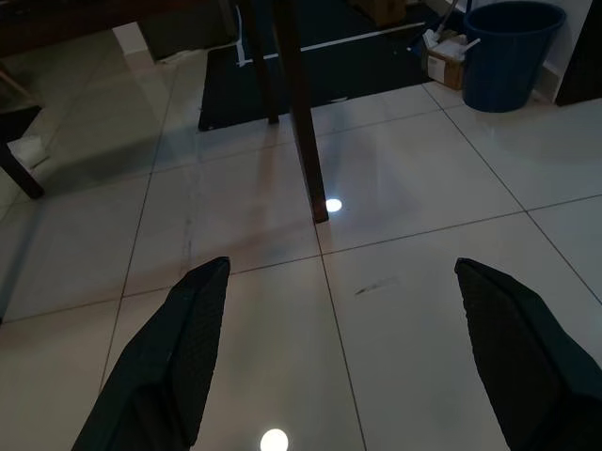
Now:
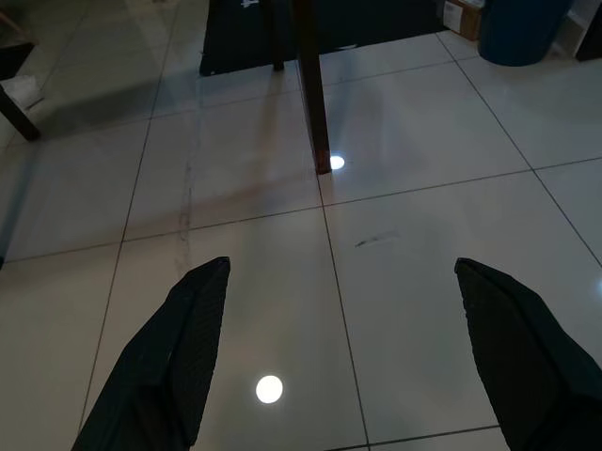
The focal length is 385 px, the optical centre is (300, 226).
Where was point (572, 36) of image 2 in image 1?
[550, 83]
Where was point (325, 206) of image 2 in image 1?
[324, 254]
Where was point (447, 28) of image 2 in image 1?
[432, 79]
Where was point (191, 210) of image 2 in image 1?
[191, 263]
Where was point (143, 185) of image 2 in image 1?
[143, 239]
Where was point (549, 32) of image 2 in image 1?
[528, 81]
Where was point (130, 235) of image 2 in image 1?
[130, 290]
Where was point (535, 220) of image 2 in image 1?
[533, 261]
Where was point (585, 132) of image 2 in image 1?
[572, 172]
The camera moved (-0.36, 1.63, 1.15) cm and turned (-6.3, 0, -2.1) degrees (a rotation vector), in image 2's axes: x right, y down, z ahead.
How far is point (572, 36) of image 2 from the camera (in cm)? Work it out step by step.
Match in image 1: (550, 83)
Lens distortion: small
With the camera's turn undone = (550, 83) rotated by (6.3, 0, 2.1) degrees = (568, 43)
Shift in y = 43 - 36 = 7 px, too small to triangulate
Estimated depth: about 120.2 cm
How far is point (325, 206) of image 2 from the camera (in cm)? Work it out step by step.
Match in image 1: (324, 254)
Lens distortion: small
With the camera's turn undone = (324, 254) rotated by (6.3, 0, 2.1) degrees = (324, 212)
Shift in y = 212 - 206 = 6 px, too small to triangulate
Estimated depth: about 100.4 cm
